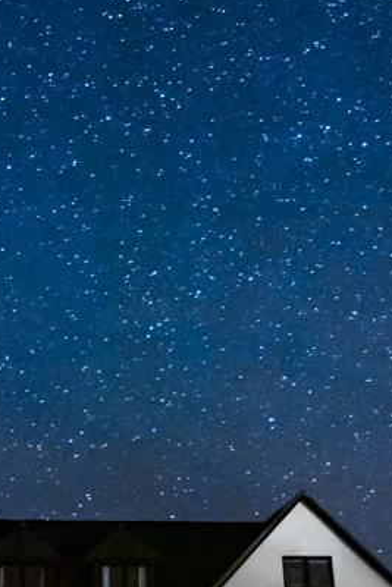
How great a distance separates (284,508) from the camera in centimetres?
3184

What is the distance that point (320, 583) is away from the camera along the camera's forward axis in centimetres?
3142

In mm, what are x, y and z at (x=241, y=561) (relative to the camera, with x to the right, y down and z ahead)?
(1412, 8503, 30978)

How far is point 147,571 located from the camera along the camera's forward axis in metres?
33.8

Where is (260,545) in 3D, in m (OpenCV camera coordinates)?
(2.03, 8.08, 31.33)

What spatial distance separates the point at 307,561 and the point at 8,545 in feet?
32.5

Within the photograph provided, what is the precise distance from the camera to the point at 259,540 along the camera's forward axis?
3121 cm

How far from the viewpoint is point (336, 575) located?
31.5 metres

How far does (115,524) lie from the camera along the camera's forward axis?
121 ft

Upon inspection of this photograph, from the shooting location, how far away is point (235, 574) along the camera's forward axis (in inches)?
1219

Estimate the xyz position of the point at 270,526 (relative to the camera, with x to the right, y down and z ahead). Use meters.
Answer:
(2.38, 7.53, 31.61)

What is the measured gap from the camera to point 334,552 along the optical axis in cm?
3178

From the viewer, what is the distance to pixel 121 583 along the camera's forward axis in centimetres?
3327
